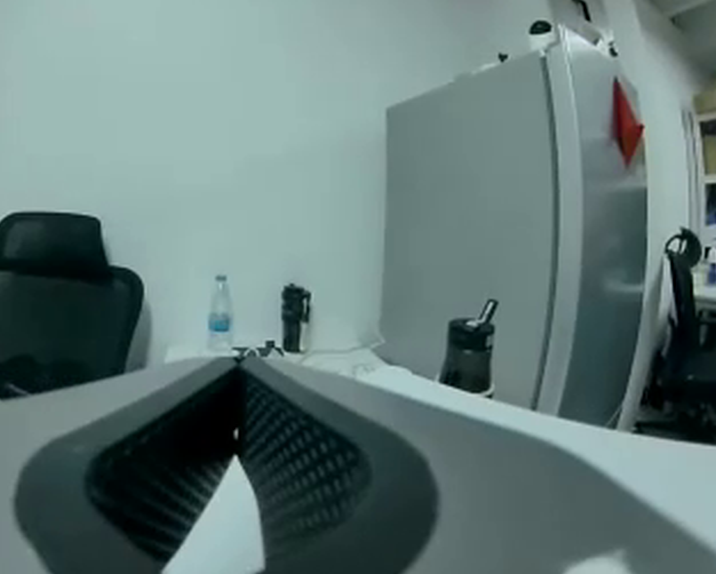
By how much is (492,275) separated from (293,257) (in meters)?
0.559

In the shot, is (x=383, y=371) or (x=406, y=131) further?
(x=406, y=131)

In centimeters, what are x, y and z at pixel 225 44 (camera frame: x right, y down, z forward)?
(-37.0, -73.0, 81.8)

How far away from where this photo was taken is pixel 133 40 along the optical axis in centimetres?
69.7

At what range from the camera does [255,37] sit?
0.851m

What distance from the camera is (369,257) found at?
114.8cm

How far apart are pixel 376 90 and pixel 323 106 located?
0.667 ft

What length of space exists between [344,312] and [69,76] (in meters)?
1.150

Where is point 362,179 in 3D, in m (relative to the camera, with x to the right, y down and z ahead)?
(0.024, -0.337, 1.087)

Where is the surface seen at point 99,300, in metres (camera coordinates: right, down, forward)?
(-0.670, 0.075, 0.767)

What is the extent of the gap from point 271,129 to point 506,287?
0.752 m

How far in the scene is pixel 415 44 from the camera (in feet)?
3.540

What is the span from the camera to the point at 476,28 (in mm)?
1180

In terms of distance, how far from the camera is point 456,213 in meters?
0.821

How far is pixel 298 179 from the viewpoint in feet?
3.288

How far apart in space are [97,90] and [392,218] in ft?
3.173

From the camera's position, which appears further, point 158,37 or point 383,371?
point 158,37

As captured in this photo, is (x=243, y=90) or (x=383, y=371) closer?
(x=383, y=371)

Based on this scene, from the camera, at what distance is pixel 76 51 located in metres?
0.628

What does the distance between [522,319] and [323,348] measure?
620 mm

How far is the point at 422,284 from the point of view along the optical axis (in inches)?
36.98
